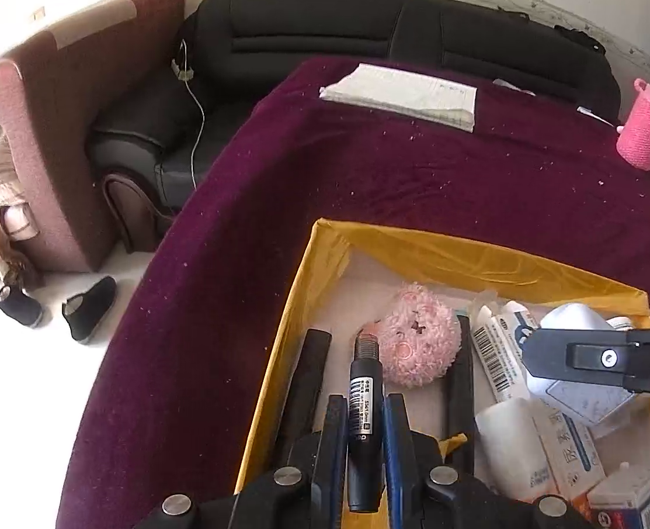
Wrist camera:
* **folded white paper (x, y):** (400, 97)
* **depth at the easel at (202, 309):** easel not found
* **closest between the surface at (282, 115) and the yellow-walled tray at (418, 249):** the yellow-walled tray at (418, 249)
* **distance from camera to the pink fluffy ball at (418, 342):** 156 millimetres
